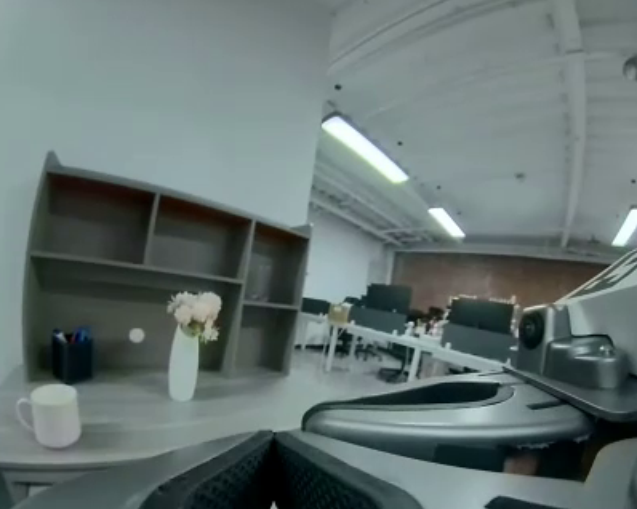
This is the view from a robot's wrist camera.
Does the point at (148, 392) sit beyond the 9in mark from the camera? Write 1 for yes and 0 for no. 1
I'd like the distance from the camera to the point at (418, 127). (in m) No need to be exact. 2.49m
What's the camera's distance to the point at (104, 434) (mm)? 250mm
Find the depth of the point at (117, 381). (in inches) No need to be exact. 18in
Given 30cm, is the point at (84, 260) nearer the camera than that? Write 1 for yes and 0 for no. 0
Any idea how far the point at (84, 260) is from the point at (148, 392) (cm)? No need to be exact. 39cm
